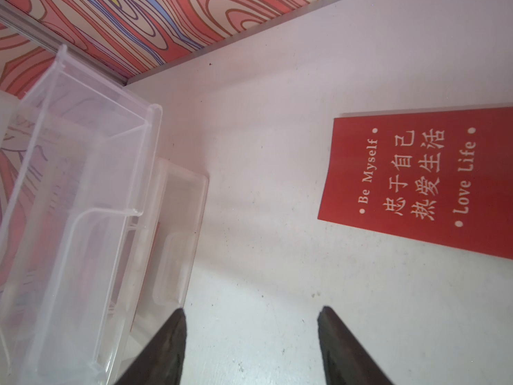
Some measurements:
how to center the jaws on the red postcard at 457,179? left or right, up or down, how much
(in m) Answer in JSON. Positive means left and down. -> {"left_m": -0.147, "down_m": -0.018}
